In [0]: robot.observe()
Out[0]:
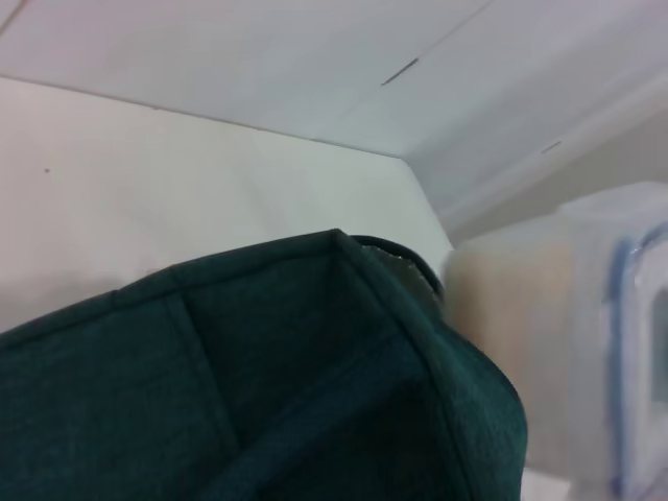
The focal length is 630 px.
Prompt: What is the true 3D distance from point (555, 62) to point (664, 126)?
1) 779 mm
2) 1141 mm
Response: 1) 779 mm

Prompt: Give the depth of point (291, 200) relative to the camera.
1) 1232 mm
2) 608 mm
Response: 2) 608 mm

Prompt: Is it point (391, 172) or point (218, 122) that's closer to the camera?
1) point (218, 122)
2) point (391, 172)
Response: 1) point (218, 122)

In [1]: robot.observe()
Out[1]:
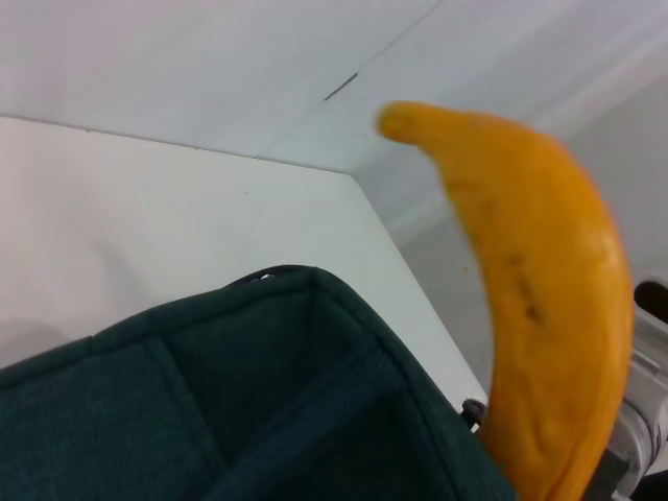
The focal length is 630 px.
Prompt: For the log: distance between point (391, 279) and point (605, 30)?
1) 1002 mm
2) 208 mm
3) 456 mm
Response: 3) 456 mm

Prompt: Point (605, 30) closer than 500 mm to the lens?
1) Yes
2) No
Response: 2) No

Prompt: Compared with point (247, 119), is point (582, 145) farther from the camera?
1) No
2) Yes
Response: 2) Yes

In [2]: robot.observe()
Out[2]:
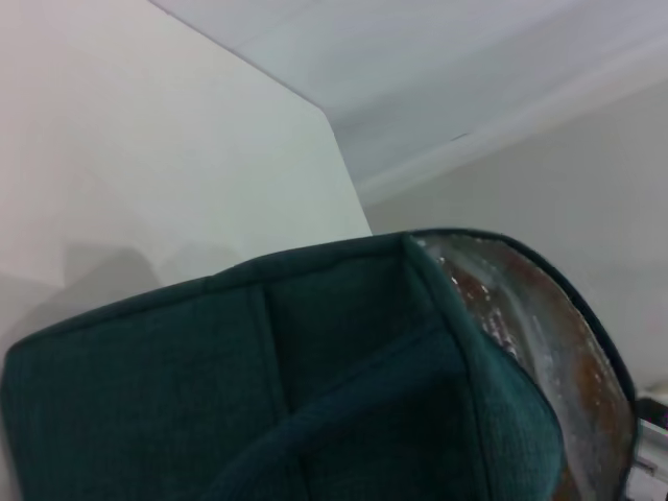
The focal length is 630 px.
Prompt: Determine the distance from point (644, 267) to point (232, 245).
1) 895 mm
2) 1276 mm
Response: 2) 1276 mm

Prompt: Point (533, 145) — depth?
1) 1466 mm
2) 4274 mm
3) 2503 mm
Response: 1) 1466 mm

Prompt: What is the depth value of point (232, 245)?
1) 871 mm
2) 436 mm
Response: 2) 436 mm

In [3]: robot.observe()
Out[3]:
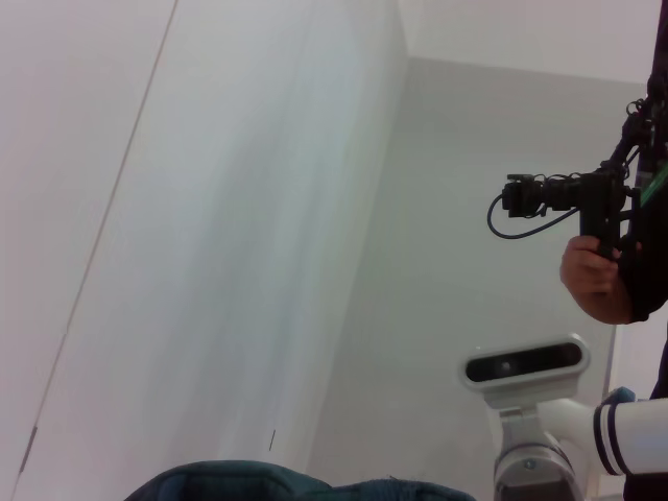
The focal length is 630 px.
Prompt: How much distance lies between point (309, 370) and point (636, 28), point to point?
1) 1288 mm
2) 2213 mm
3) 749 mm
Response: 1) 1288 mm

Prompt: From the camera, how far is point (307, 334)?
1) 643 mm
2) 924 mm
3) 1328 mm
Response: 3) 1328 mm

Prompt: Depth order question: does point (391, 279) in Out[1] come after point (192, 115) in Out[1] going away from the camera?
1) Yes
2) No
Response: 1) Yes

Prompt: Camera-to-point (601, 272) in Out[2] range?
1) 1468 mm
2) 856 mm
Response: 1) 1468 mm

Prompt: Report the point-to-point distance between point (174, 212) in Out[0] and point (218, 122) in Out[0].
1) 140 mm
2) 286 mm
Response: 1) 140 mm

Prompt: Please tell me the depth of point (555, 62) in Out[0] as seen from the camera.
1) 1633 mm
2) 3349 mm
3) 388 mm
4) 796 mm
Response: 4) 796 mm

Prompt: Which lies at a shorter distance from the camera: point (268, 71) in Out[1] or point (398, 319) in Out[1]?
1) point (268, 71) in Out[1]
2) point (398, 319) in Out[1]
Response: 1) point (268, 71) in Out[1]

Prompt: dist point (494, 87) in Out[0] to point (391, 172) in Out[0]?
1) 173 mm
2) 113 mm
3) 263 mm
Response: 1) 173 mm

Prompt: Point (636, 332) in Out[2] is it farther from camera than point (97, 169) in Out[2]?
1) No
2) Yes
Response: 2) Yes

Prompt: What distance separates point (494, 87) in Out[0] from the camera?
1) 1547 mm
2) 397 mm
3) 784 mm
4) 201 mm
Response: 3) 784 mm

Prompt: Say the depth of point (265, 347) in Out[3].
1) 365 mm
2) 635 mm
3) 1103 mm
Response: 3) 1103 mm

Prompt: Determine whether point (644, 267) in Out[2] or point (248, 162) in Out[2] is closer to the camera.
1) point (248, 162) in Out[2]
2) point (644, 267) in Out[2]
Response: 1) point (248, 162) in Out[2]

